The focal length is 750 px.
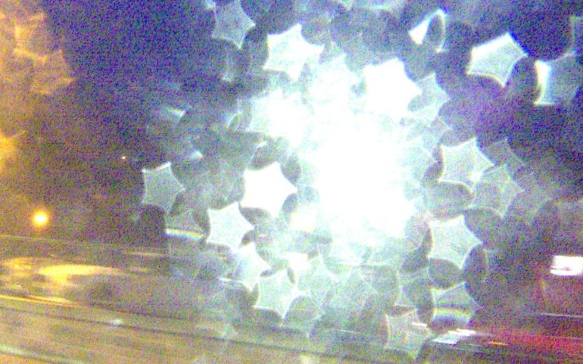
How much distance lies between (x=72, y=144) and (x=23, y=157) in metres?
1.66

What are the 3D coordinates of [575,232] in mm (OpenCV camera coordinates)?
(17583, 3251, 50305)

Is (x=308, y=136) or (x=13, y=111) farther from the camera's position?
(x=13, y=111)

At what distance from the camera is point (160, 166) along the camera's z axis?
159 feet

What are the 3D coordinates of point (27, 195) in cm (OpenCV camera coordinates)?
(-800, 34, 2201)

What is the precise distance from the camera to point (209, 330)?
10.5m

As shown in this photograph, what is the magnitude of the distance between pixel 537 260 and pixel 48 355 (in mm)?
43318

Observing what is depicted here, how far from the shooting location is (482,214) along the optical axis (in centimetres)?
5126

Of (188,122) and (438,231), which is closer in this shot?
(188,122)

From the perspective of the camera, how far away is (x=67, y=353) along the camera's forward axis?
11311 mm

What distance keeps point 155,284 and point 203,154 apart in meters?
2.99

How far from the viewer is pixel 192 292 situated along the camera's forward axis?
14937 mm

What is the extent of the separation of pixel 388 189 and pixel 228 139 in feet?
152

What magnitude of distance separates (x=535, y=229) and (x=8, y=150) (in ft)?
125

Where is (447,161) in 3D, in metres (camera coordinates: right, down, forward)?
(10.71, -1.19, 55.39)

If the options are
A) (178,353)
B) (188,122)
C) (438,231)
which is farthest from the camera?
(438,231)

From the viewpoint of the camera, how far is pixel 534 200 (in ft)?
167

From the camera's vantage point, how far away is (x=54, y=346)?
11.5 meters

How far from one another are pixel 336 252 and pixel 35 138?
112 ft

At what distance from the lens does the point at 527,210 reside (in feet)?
167

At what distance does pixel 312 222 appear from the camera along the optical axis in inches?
2167

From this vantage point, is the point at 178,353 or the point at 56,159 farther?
the point at 56,159

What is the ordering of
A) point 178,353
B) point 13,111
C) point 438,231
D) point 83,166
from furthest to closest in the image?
1. point 438,231
2. point 83,166
3. point 13,111
4. point 178,353
